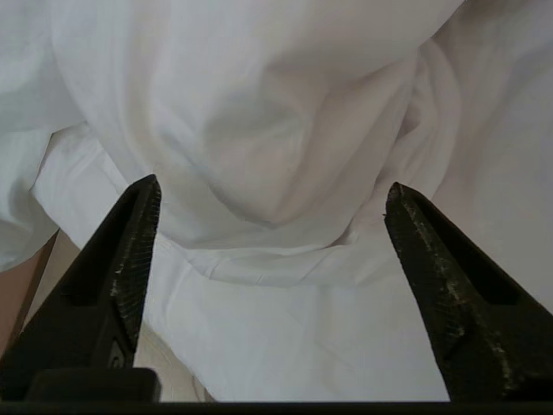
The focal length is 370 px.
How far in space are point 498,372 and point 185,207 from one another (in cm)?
11.7

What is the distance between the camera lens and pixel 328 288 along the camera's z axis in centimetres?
21.5

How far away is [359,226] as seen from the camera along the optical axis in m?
0.199

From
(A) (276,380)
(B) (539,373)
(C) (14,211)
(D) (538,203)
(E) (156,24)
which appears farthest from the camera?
(C) (14,211)

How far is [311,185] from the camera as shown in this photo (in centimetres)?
13.7

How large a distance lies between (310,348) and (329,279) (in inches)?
1.68

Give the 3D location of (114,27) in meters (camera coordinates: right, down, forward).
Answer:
(-0.060, -0.067, 0.134)

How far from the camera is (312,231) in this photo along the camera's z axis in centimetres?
19.5

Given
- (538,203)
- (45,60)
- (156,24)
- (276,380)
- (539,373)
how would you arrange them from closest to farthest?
1. (539,373)
2. (156,24)
3. (538,203)
4. (276,380)
5. (45,60)

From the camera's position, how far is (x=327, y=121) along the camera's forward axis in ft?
0.444

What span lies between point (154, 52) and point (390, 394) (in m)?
0.186

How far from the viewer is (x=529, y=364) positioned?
0.068 meters

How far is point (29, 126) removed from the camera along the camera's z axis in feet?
1.446

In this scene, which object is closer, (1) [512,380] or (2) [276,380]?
(1) [512,380]

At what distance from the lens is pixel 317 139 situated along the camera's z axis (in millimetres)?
134

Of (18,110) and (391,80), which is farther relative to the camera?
(18,110)

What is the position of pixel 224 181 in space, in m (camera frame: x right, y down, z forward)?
(-0.017, -0.009, 0.124)

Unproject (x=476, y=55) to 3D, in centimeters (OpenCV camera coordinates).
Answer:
(10.4, -7.9, 20.2)

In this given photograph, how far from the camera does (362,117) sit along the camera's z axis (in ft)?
0.462

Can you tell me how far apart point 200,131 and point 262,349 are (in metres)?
0.174

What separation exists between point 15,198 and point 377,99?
25.91 inches
